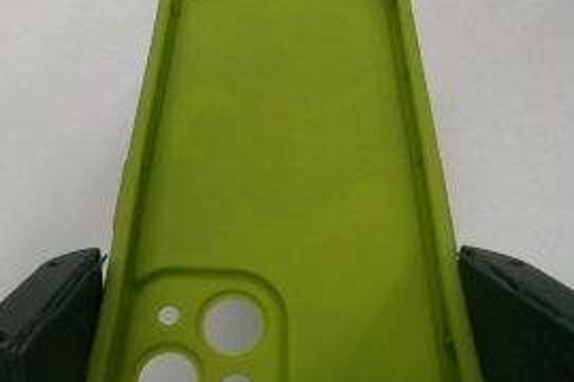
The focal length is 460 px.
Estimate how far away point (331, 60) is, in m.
0.128
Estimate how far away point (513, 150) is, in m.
0.223
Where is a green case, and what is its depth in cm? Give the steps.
Location: (282, 220)
Opposite edges: (116, 231), (451, 231)
Size in pixels = 451 - 116 = 335 px
Real size ≈ 6.7 cm
Distance = focal length · real size / size in pixels = 460 · 6.7 / 335 = 9.2 cm
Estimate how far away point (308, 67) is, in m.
0.128
